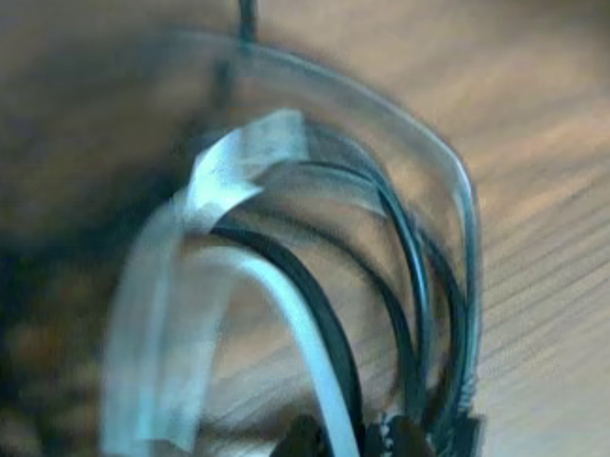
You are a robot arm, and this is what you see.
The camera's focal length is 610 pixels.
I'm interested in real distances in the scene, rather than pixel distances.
distance from point (390, 17) to point (134, 134) is roughly 8.4 cm
The distance between the lens and point (458, 350) is 17.9 cm.
Of point (580, 19) and point (29, 316), the one sitting further away is point (580, 19).
